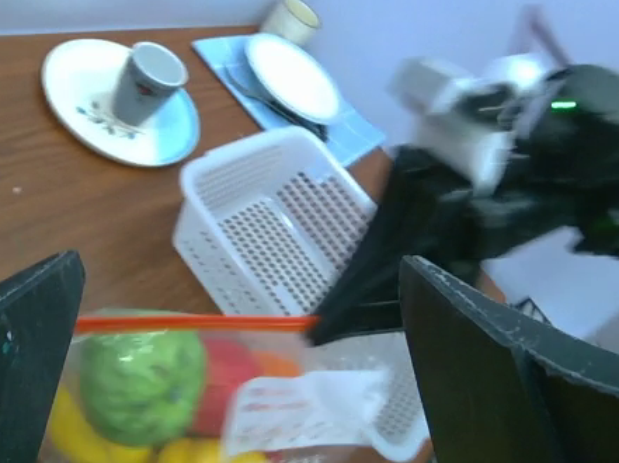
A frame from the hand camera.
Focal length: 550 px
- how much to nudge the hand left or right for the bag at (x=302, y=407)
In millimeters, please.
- right by 29 millimeters
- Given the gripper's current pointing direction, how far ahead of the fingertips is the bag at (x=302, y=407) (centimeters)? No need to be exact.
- approximately 4 centimeters
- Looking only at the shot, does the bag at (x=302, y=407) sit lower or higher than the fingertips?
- lower
